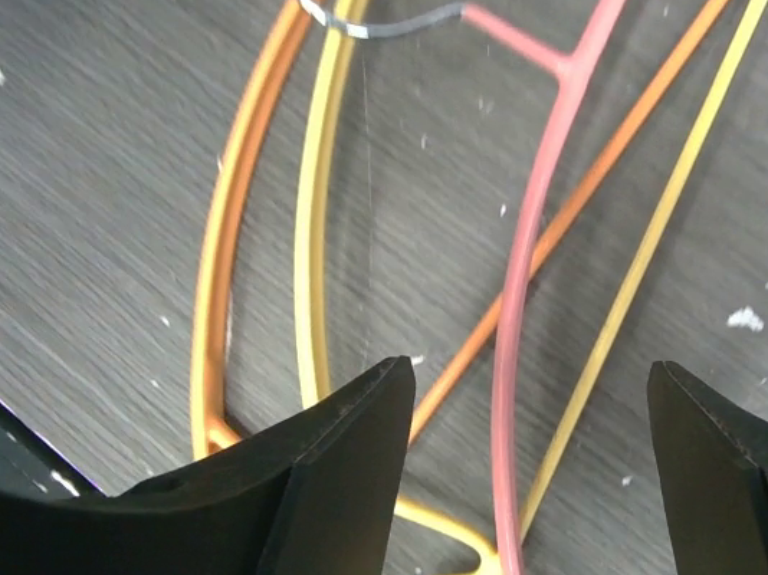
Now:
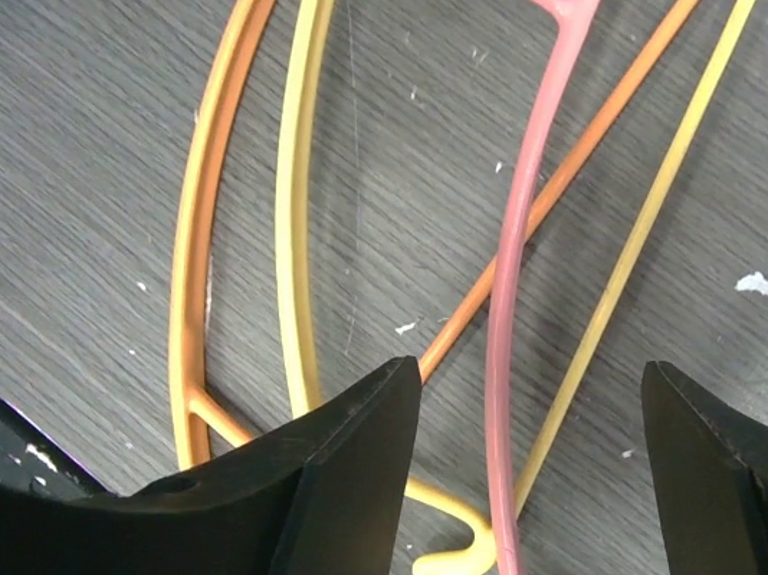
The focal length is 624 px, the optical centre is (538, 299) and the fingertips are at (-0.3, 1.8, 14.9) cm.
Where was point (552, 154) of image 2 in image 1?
[554, 198]
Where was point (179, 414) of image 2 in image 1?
[199, 443]
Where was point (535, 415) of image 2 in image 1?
[539, 444]
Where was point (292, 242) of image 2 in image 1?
[310, 280]
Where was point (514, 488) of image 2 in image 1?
[518, 512]
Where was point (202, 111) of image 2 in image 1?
[225, 157]
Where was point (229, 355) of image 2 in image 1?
[247, 387]
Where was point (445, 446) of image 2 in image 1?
[452, 473]
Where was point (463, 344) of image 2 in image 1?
[470, 376]
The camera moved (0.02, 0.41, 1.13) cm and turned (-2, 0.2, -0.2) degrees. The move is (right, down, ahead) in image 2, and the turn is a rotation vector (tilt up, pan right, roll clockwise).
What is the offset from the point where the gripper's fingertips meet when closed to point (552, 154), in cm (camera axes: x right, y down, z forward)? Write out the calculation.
In image 1: (554, 198)
Lens distortion: small
Corrected for the turn = (554, 198) rotated by (2, -0.2, 0.2) degrees = (552, 176)
Shift in y = 176 − 154 = 22 px
Pixels from centre = 176 − 299 = -123 px
Depth = (focal length × move down − pixels from centre × move ahead) ÷ shift = (624 × 0.41 − (-123) × 1.13) ÷ 22 = (255.84 − (-138.99)) ÷ 22 = 394.83 ÷ 22 = 17.9 cm
Right of the camera = (x − centre x) × depth ÷ focal length = (552 − 538) × 17.9 ÷ 624 = 0.4 cm
Down from the camera = (y − centre y) × depth ÷ focal length = (154 − 299) × 17.9 ÷ 624 = -4.2 cm
Offset = (right, down, depth) − fingertips = (0.4, -4.2, 17.9) − (-0.3, 1.8, 14.9) = (0.7, -6.0, 3.0) cm
Between the fingers? no
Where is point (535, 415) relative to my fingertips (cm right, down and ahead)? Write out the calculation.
In image 1: (539, 444)
Lens distortion: small
Corrected for the turn = (539, 444) rotated by (2, -0.2, 0.2) degrees = (536, 421)
Shift in y = 421 − 415 = 6 px, too small to triangulate
Depth by eye ≈ 19.1 cm
Right of the camera = (x − centre x) × depth ÷ focal length = (535 − 538) × 19.1 ÷ 624 = -0.1 cm
Down from the camera = (y − centre y) × depth ÷ focal length = (415 − 299) × 19.1 ÷ 624 = 3.6 cm
Offset = (right, down, depth) − fingertips = (-0.1, 3.6, 19.1) − (-0.3, 1.8, 14.9) = (0.2, 1.8, 4.2) cm
Between the fingers? no
